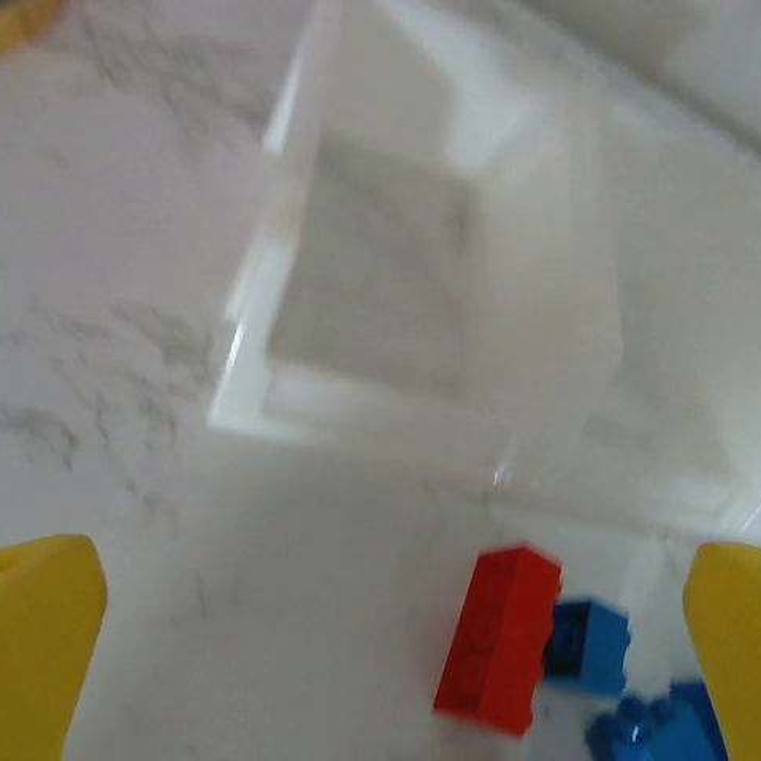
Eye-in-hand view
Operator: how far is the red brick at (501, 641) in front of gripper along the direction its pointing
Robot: Around 7.5 cm forward.
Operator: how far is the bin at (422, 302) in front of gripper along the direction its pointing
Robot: Around 20.4 cm forward.
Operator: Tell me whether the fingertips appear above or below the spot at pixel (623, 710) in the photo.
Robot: The fingertips appear above the spot at pixel (623, 710) in the photo.
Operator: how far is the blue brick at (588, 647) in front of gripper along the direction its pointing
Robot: Around 8.3 cm forward.
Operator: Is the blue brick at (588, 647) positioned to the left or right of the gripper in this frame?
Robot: Right, as far as I can tell.
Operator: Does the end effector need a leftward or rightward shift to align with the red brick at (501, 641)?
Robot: That's right.
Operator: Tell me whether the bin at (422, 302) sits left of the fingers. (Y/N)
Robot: N
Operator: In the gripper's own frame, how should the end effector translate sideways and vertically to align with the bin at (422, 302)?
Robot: Move 1.2 cm right and 4.0 cm down.
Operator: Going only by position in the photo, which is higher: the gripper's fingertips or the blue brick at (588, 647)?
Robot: The gripper's fingertips are higher in the photo.
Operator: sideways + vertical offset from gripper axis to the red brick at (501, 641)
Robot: It's 3.7 cm right and 11.4 cm down.
